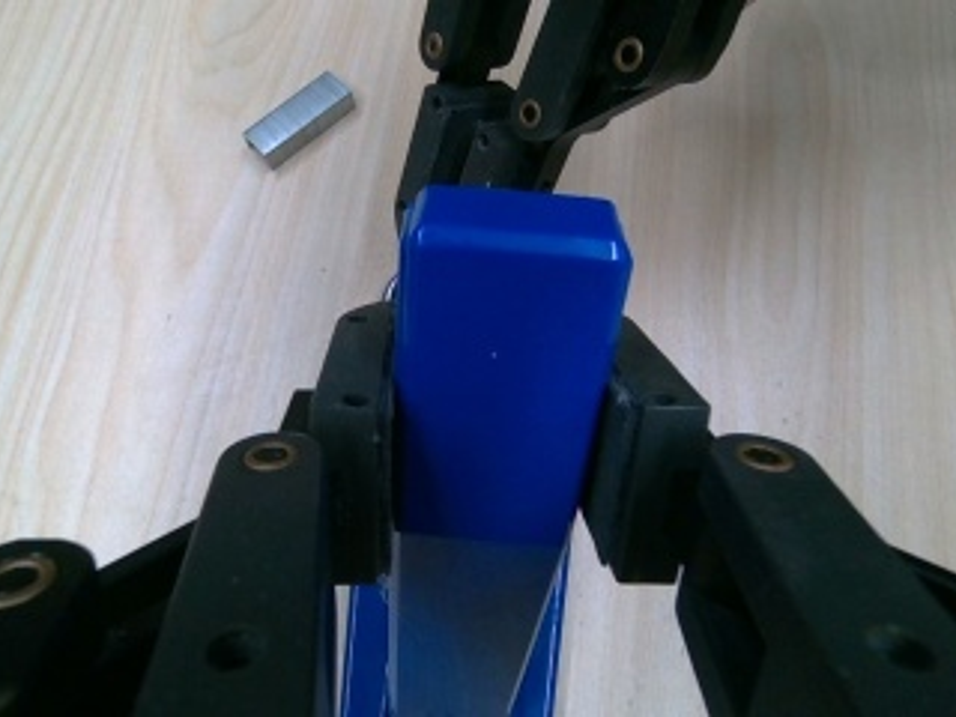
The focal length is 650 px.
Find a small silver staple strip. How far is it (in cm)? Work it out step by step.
Location: (303, 118)
Edge pixels: (258, 151), (346, 84)
Size in pixels = √((346 − 258)² + (151 − 84)²) = 111 px
Actual size ≈ 3.6 cm
Depth = focal length × actual size ÷ size in pixels = 650 × 3.6 ÷ 111 = 21.1 cm
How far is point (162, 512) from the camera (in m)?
0.176
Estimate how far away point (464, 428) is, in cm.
7.9
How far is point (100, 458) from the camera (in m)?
0.181
